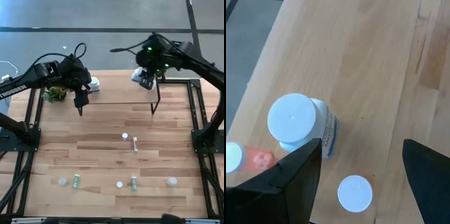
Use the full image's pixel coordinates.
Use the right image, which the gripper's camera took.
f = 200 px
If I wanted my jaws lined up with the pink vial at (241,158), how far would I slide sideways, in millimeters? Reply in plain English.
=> Seen from the wrist camera, the pink vial at (241,158) is offset from the fingertips by 102mm to the left.
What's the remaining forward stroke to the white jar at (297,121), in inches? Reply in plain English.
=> Along where the gripper points, the separation between its tips and the white jar at (297,121) is 1.7in.
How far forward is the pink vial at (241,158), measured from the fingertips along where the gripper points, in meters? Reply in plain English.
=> The fingertips would come level with the pink vial at (241,158) after a forward move of 0.051m.
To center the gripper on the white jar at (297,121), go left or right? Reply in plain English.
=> Compared with the jaws, the white jar at (297,121) is off to the left.
